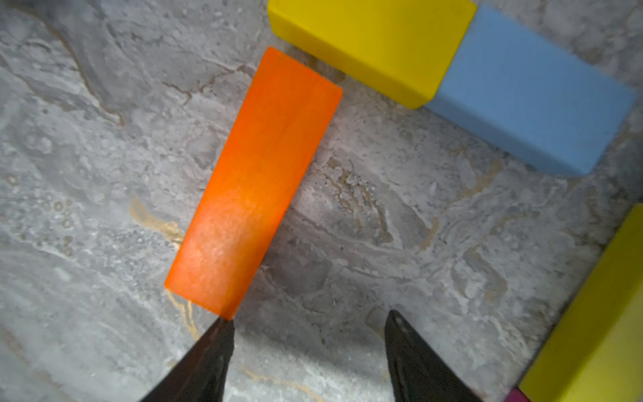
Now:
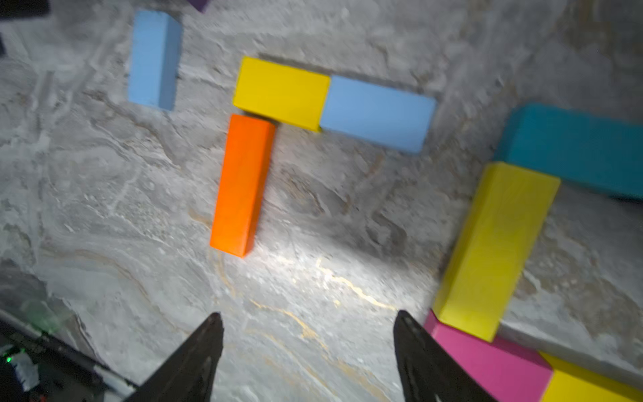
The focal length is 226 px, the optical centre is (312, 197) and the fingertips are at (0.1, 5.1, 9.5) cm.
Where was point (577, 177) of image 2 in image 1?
out of view
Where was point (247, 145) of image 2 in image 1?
[290, 108]
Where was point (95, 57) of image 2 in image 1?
out of view
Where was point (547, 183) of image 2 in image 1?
out of view
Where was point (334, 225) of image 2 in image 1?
[403, 263]
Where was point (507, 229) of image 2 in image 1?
out of view
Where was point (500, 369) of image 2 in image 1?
out of view
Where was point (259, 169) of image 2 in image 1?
[305, 156]
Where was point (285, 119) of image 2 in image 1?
[377, 68]
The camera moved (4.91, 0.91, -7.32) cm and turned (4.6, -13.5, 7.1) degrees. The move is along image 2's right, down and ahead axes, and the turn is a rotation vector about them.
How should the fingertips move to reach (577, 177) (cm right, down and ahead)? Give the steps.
In image 1: out of view, so can't triangulate
Depth ≈ 11.2 cm
Right of the camera = (x - centre x) × depth / focal length = (577 - 312) × 11.2 / 226 = 13.1 cm
Down from the camera = (y - centre y) × depth / focal length = (177 - 197) × 11.2 / 226 = -1.0 cm
From the fingertips = (right, down, depth) - fingertips = (13.1, -1.0, 11.2) - (0.1, 5.1, 9.5) = (13.0, -6.1, 1.7) cm
Between the fingers? no
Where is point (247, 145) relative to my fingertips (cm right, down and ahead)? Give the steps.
In image 1: (290, 108)
Lens distortion: small
Corrected for the turn = (290, 108) rotated by (-4.6, 13.5, -7.1) degrees = (334, 128)
Disparity in x = 334 - 247 = 87 px
Pixels from centre = 334 - 312 = 22 px
Depth = (focal length × move right - pixels from centre × move ahead) / disparity = (226 × 4.91 - 22 × (-7.32)) / 87 = (1109.66 - (-161.04)) / 87 = 1270.7 / 87 = 14.6 cm
Right of the camera ≈ -4.2 cm
Down from the camera ≈ -3.1 cm
From the fingertips = (right, down, depth) - fingertips = (-4.2, -3.1, 14.6) - (0.1, 5.1, 9.5) = (-4.3, -8.2, 5.1) cm
Between the fingers? no
